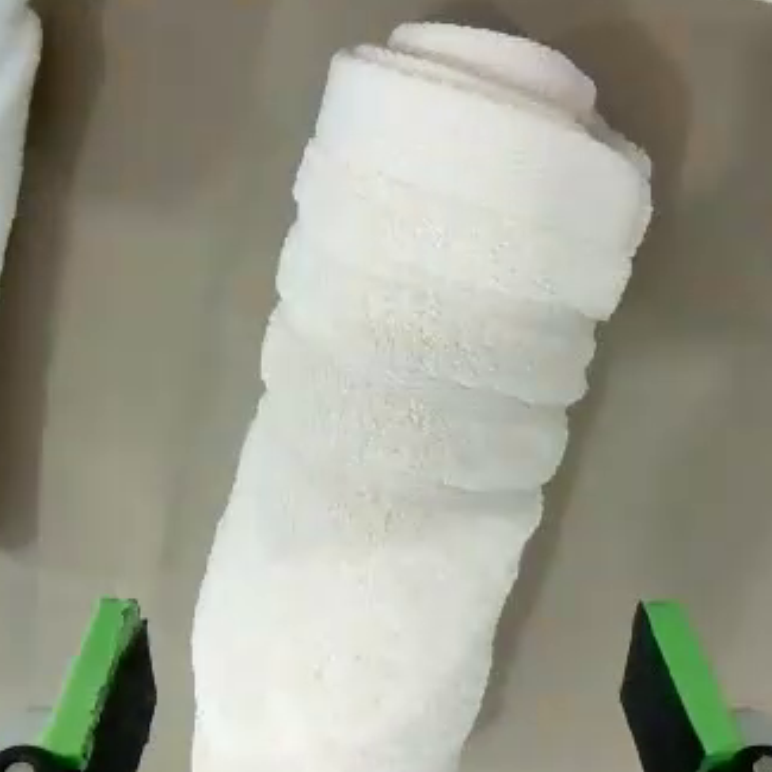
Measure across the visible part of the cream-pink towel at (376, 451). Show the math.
Real size ≈ 6.4 cm
Edges: (255, 415), (541, 502)
Apparent size = √((541 − 255)² + (502 − 415)²) = 299 px
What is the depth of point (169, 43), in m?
0.223
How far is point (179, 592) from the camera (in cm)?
27.1
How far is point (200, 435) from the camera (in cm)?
25.3
